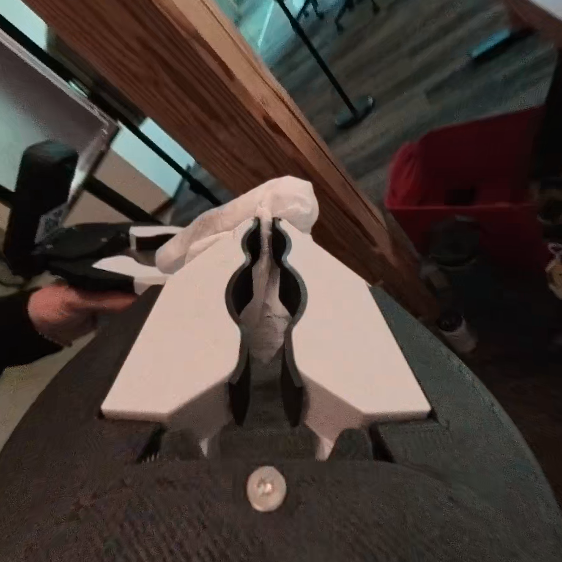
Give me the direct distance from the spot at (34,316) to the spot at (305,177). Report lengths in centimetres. about 50.3 centimetres
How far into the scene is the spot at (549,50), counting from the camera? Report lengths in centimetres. about 124.2 centimetres
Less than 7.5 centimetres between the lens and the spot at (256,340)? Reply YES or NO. NO
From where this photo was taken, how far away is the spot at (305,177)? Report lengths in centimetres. about 65.6 centimetres
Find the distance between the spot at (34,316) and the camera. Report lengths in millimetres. about 311 millimetres
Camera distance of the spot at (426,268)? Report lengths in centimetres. about 81.7 centimetres
